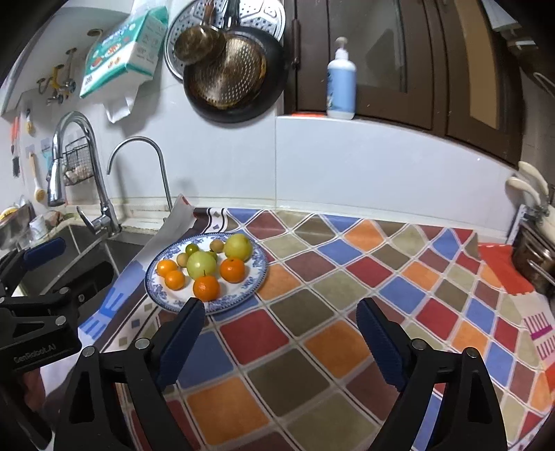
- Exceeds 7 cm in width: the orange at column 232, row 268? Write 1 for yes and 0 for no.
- 0
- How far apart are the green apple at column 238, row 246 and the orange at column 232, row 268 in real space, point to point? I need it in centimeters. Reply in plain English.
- In the real scene, the green apple at column 238, row 246 and the orange at column 232, row 268 are separated by 5.0 cm, point to point.
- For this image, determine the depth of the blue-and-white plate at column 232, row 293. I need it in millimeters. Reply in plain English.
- From the viewpoint of this photo, the blue-and-white plate at column 232, row 293 is 304 mm away.
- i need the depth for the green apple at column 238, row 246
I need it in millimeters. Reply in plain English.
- The distance between the lens and the green apple at column 238, row 246 is 357 mm.
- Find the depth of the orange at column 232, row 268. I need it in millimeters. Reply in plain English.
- Seen from the camera, the orange at column 232, row 268 lies at a depth of 319 mm.
